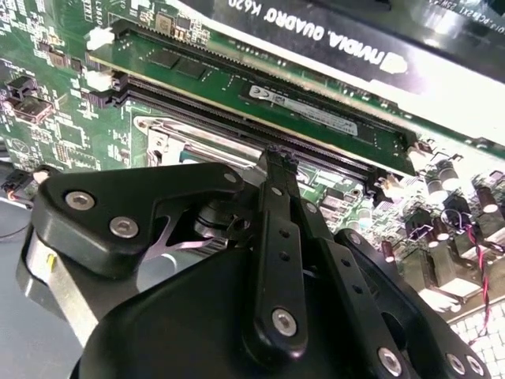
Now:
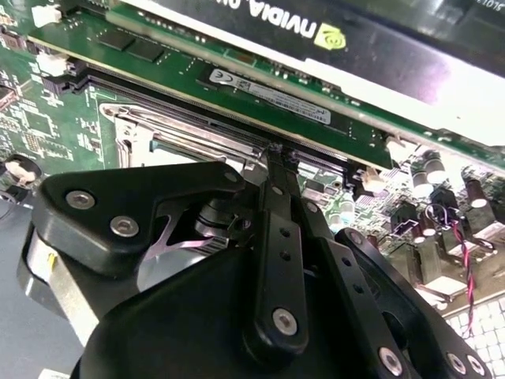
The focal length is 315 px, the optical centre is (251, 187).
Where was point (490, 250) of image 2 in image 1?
[500, 253]
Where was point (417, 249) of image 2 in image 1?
[429, 253]
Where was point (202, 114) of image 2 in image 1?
[233, 126]
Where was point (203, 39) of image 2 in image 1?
[284, 63]
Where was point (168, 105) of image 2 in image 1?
[201, 118]
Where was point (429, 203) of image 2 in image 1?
[443, 209]
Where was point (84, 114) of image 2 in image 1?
[117, 126]
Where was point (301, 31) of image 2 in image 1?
[370, 59]
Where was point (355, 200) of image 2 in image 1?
[375, 206]
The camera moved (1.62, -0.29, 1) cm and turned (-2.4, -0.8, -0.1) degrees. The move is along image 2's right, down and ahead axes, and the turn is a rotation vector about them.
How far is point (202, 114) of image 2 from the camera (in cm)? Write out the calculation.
Same point in image 1: (233, 126)
Lens distortion: small
Corrected for the turn = (233, 126) rotated by (2.4, 0.8, 0.1) degrees = (237, 112)
Parallax in x = 237 - 202 = 35 px
Pixels from centre = 237 - 251 = -14 px
Depth = (focal length · move right - pixels from centre · move ahead) / parallax = (315 · 1.62 - (-14) · 1) / 35 = (510.3 - (-14)) / 35 = 524.3 / 35 = 15.0 cm
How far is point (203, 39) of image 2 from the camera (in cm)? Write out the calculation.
Same point in image 1: (284, 63)
Lens distortion: small
Corrected for the turn = (284, 63) rotated by (2.4, 0.8, 0.1) degrees = (289, 47)
Parallax in x = 289 - 203 = 86 px
Pixels from centre = 289 - 251 = 38 px
Depth = (focal length · move right - pixels from centre · move ahead) / parallax = (315 · 1.62 - 38 · 1) / 86 = (510.3 - 38) / 86 = 472.3 / 86 = 5.5 cm
